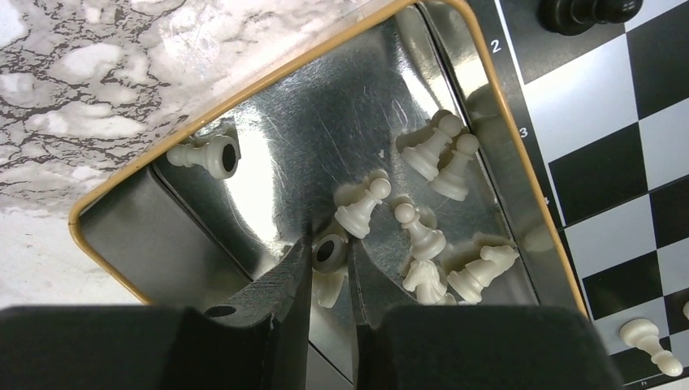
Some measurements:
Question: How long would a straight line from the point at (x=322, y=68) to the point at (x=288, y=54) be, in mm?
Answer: 12 millimetres

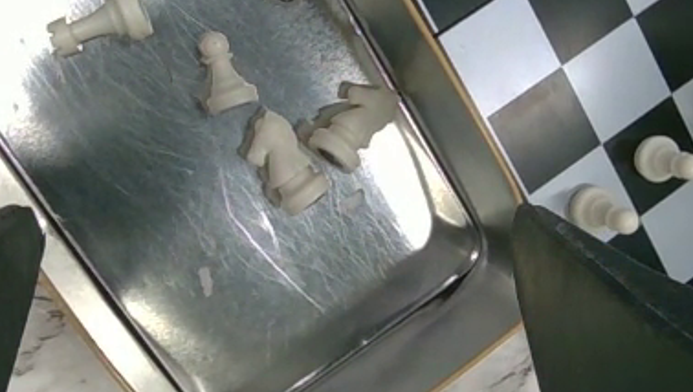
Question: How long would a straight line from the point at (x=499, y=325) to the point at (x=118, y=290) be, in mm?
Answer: 118 millimetres

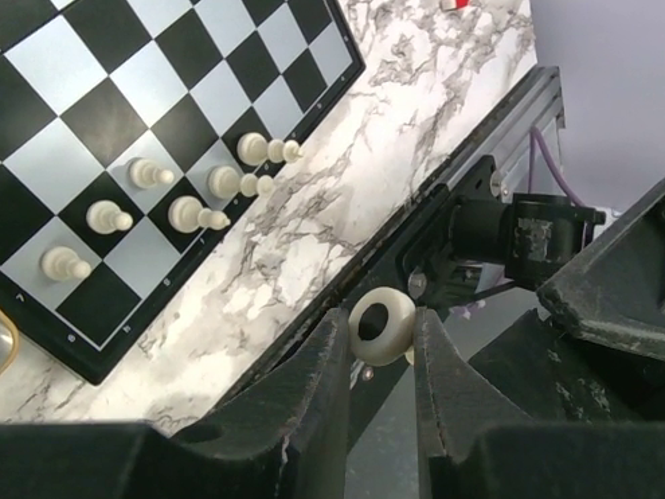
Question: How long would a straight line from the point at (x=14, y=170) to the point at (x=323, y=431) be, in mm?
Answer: 236 millimetres

